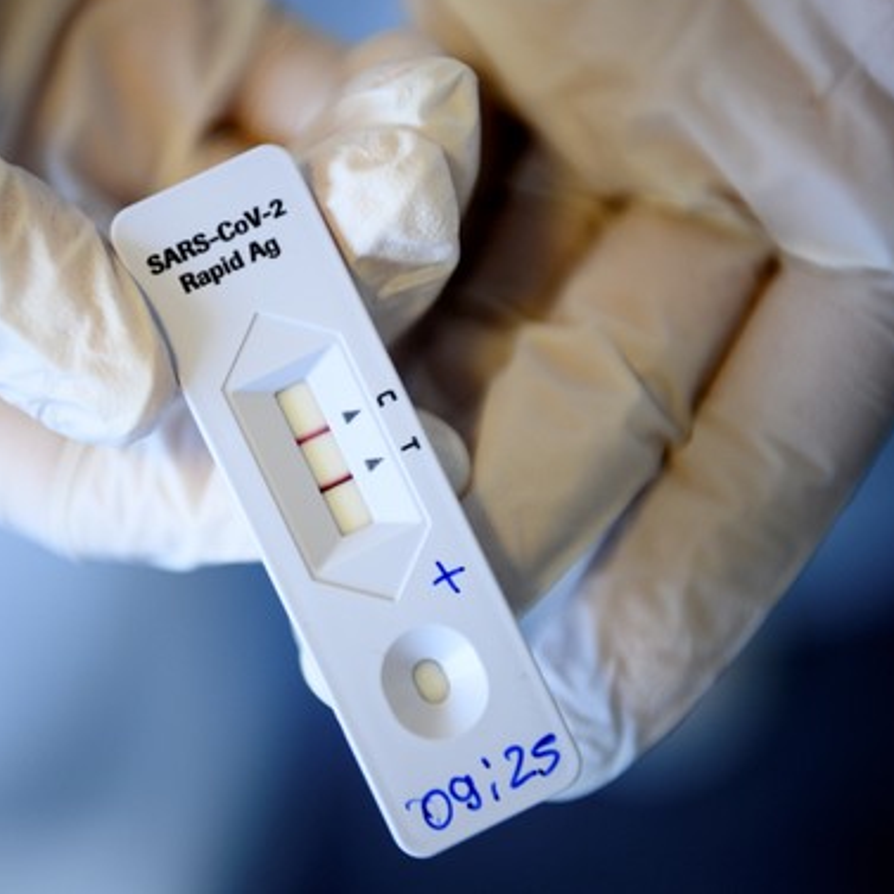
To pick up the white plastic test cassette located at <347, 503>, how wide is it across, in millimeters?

19 millimeters

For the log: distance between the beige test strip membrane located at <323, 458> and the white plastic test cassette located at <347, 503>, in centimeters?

0.5 centimeters

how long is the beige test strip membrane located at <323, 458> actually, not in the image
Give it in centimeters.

1.5 centimeters

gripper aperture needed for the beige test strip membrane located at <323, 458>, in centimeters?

0.4 centimeters

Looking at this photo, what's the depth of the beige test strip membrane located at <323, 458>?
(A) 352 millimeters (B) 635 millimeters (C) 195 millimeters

(C) 195 millimeters

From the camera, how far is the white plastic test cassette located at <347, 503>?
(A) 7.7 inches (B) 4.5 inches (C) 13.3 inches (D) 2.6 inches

(A) 7.7 inches

